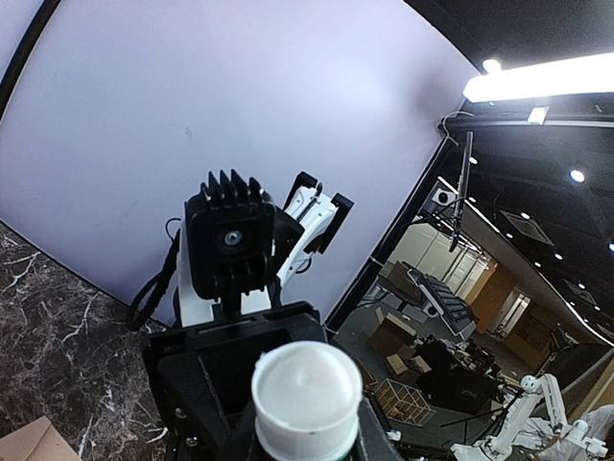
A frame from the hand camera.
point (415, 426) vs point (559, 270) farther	Point (559, 270).
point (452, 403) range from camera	303 centimetres.
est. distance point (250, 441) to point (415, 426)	301 centimetres.
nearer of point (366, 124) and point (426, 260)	Point (366, 124).
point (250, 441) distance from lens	7 centimetres.
